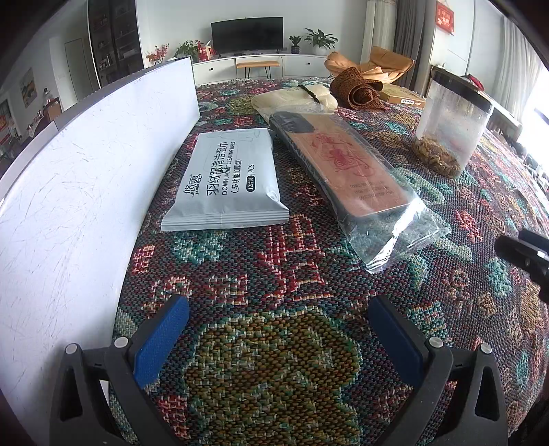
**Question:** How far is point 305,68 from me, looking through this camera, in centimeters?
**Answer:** around 197.1 cm

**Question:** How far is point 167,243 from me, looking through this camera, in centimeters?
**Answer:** around 13.5 cm

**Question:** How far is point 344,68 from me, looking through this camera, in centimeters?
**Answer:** around 143.4 cm

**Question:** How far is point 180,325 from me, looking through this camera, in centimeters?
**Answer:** around 9.5 cm

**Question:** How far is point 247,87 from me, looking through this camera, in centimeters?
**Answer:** around 36.3 cm

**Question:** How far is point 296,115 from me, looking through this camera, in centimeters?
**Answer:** around 21.0 cm

